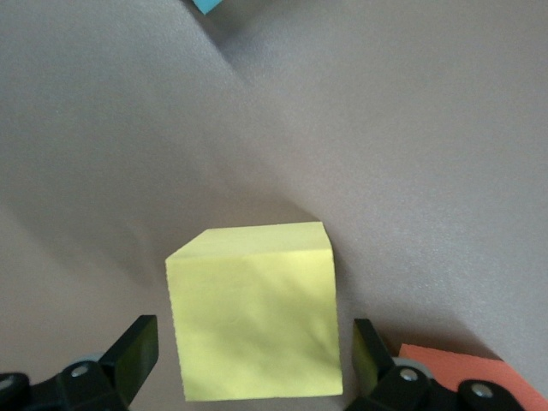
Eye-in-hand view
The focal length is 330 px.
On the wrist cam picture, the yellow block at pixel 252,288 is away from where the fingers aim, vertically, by 0.037 m up.
